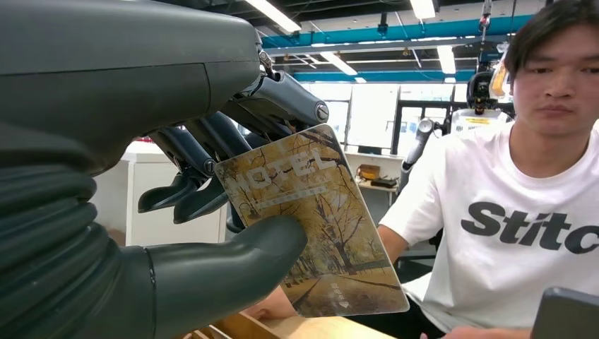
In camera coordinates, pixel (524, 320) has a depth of 607 millimeters.
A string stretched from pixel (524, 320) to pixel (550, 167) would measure 310 millimeters.
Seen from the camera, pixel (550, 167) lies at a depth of 579 millimeters.
